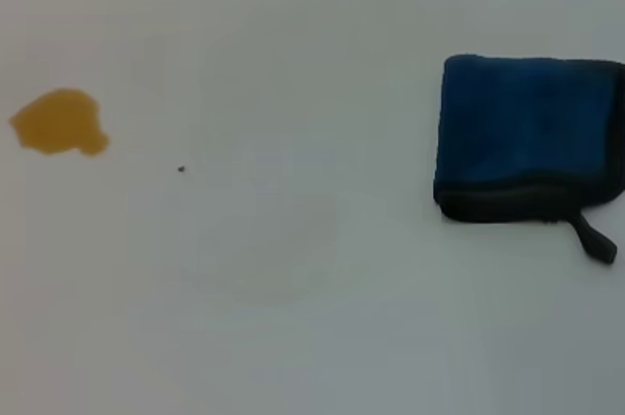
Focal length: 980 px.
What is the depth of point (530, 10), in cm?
64.5
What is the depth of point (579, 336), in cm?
52.2
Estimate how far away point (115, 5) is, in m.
0.666
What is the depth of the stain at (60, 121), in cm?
61.7
